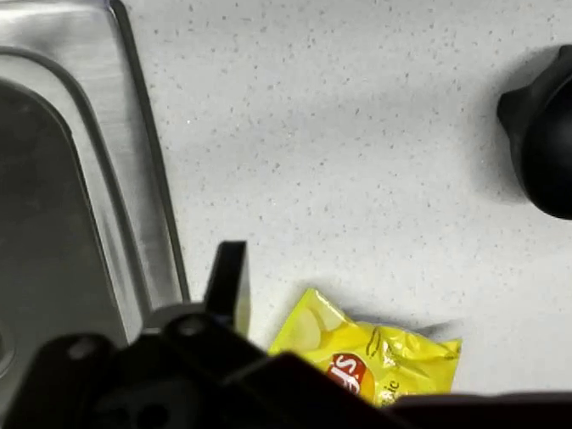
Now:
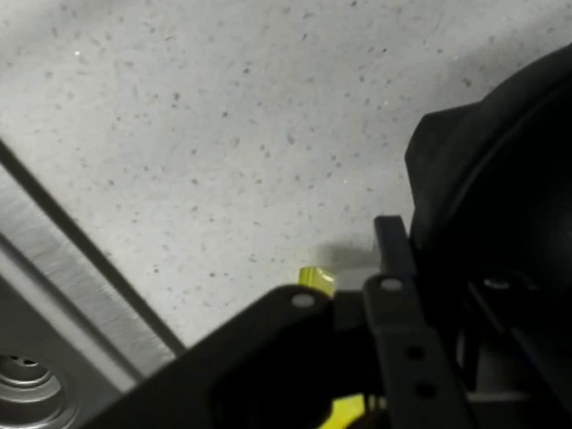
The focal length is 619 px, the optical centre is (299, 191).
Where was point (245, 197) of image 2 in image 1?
[284, 235]
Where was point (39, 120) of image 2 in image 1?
[192, 154]
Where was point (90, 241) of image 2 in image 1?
[177, 236]
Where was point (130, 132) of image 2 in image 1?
[240, 177]
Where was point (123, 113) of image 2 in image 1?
[243, 165]
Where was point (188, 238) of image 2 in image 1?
hidden
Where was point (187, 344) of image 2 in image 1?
hidden
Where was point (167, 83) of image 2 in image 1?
[276, 156]
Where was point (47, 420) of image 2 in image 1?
out of view
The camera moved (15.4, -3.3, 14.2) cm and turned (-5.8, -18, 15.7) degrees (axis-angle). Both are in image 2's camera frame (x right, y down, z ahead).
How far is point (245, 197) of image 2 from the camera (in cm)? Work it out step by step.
Match in image 1: (284, 235)
Lens distortion: small
With the camera's turn undone = (284, 235) rotated by (5.8, 18, -15.7) degrees = (486, 148)
Shift in x = 486 − 245 = 241 px
Pixels from centre = 486 − 299 = 187 px
Depth = (focal length × move right − pixels from centre × move ahead) / shift = (619 × 15.4 − 187 × 14.2) / 241 = (9532.6 − 2655.4) / 241 = 6877.2 / 241 = 28.5 cm
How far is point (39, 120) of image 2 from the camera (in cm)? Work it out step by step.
Match in image 1: (192, 154)
Lens distortion: small
With the camera's turn undone = (192, 154) rotated by (5.8, 18, -15.7) degrees = (371, 95)
Shift in x = 371 − 39 = 332 px
Pixels from centre = 371 − 299 = 72 px
Depth = (focal length × move right − pixels from centre × move ahead) / shift = (619 × 15.4 − 72 × 14.2) / 332 = (9532.6 − 1022.4) / 332 = 8510.2 / 332 = 25.6 cm
